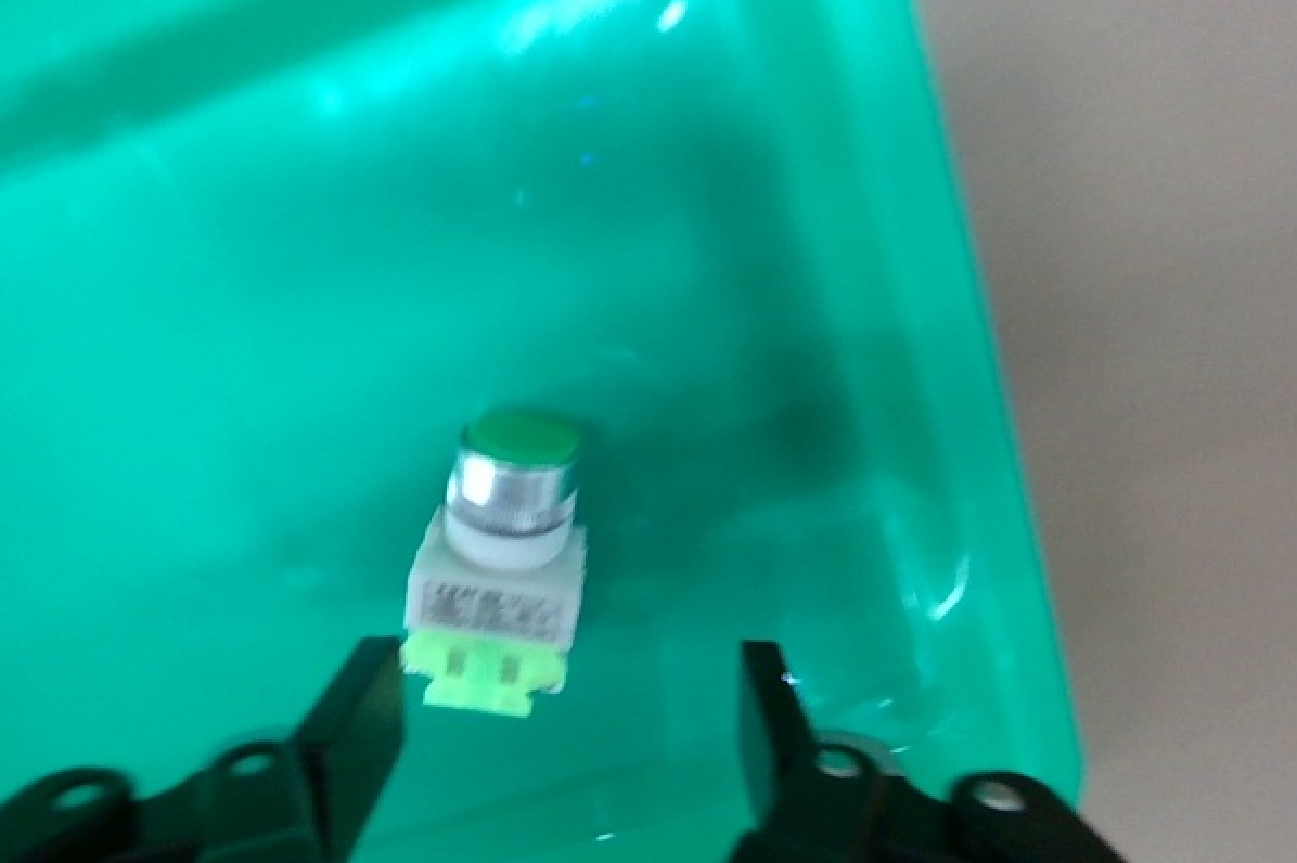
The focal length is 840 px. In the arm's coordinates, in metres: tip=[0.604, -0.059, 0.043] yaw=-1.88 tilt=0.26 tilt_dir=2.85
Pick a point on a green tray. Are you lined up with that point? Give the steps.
Green tray: pixel (434, 129)
Where the gripper would land: (573, 632)
Error right in the picture ≈ -0.026 m
Error up in the picture ≈ 0.101 m
Picture right, in the arm's axes = (cos(yaw), sin(yaw)) = (cos(-1.88), sin(-1.88)) = (-0.304, -0.953)
Picture up, in the arm's axes = (-sin(yaw), cos(yaw)) = (0.953, -0.304)
Move = error right · picture right + error up · picture up = -0.026 · (-0.304, -0.953) + 0.101 · (0.953, -0.304) = (0.104, -0.006) m
Target = tip + move = (0.604, -0.059) + (0.104, -0.006) = (0.708, -0.065) m
Distance to move = √(0.104² + (-0.006)²) = 0.104 m
Lined up (within 0.02 m)? 0.104 ≥ 0.02, so no
